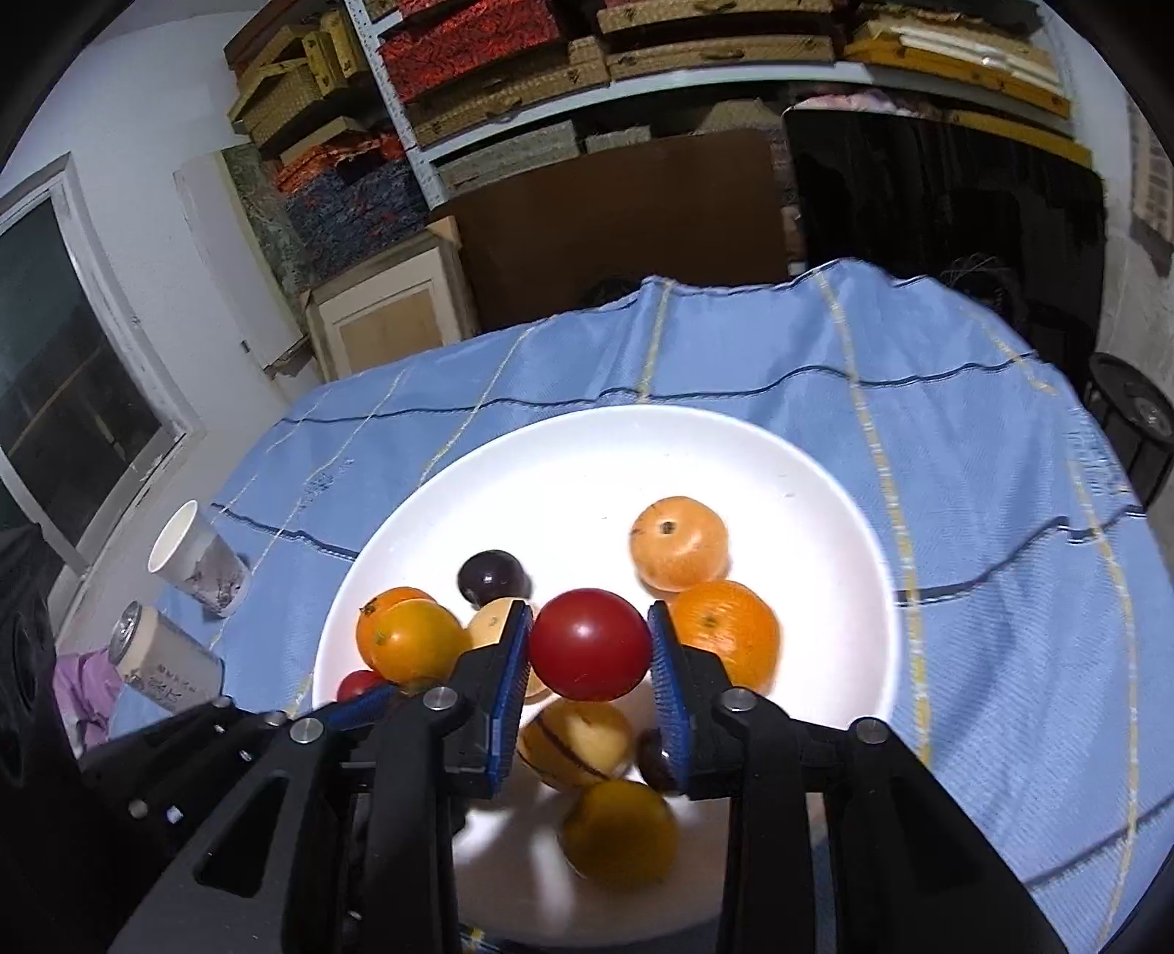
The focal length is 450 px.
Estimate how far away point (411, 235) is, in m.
1.060
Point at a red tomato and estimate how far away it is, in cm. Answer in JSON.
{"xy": [588, 637], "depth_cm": 10.9}
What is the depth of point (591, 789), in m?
0.120
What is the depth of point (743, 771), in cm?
6.2
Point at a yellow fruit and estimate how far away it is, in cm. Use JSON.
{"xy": [617, 836], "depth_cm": 10.4}
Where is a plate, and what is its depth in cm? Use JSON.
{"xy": [556, 492], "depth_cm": 25.8}
